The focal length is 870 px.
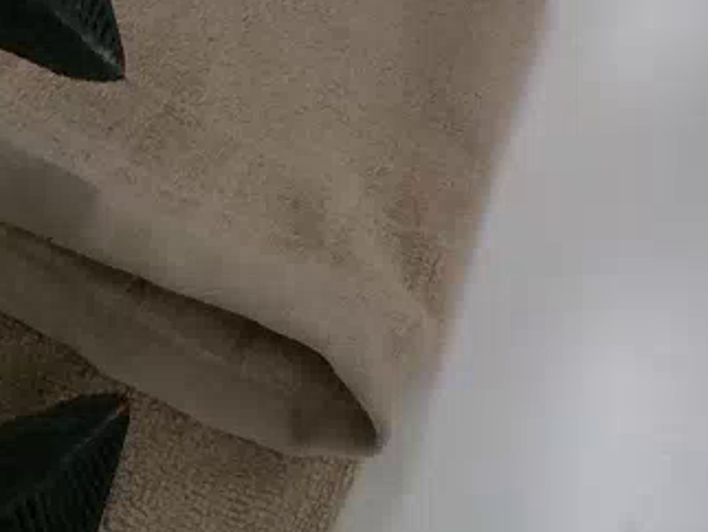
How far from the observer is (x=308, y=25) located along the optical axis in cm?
29.9

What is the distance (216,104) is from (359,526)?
12.8 cm

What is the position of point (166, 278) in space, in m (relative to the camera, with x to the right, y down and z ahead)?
(-0.045, 0.003, 0.216)

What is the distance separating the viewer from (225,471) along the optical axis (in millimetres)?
214

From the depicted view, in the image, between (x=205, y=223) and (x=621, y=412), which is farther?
(x=621, y=412)

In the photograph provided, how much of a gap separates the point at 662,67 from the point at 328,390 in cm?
28.1

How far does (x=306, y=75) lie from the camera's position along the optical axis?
28.6cm

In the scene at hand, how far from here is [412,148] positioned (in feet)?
0.97

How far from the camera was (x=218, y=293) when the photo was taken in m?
0.22

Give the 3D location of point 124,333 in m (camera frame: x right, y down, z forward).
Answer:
(-0.054, 0.016, 0.214)

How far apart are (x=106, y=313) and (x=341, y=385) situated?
60mm

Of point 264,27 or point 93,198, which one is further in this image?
point 264,27

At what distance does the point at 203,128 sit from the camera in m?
0.25

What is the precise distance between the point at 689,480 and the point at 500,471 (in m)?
0.08

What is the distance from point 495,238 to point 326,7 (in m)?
0.10

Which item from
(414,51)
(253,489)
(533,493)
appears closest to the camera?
(253,489)

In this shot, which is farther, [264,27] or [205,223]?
[264,27]

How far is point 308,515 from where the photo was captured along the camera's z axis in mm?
220

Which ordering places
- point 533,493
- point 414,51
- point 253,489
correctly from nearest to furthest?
point 253,489, point 533,493, point 414,51

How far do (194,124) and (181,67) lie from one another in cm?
2.1

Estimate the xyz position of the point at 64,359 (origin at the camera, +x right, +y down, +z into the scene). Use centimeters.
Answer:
(-6.8, 2.2, 21.3)

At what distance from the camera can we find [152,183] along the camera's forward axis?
233mm

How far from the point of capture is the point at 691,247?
35.8cm
